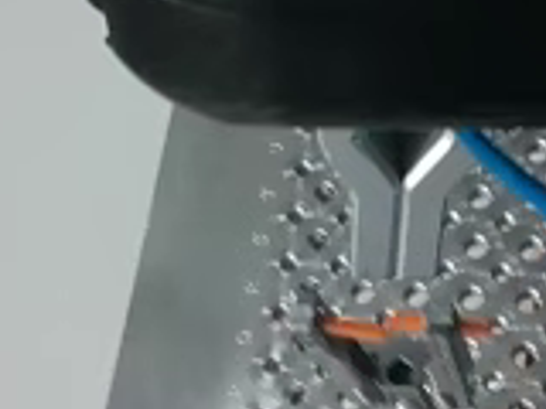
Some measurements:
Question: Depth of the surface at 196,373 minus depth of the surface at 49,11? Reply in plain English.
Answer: -0.951 metres.

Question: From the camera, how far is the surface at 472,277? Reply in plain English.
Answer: About 0.373 metres.

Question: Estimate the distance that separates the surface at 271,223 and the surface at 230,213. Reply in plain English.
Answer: I get 0.018 metres.

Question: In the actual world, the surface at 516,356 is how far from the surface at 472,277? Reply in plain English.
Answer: About 0.032 metres, straight-line.

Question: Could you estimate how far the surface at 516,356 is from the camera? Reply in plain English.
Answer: Depth: 0.361 metres.

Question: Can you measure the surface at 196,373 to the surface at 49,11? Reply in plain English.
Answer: Straight line: 1.033 metres.

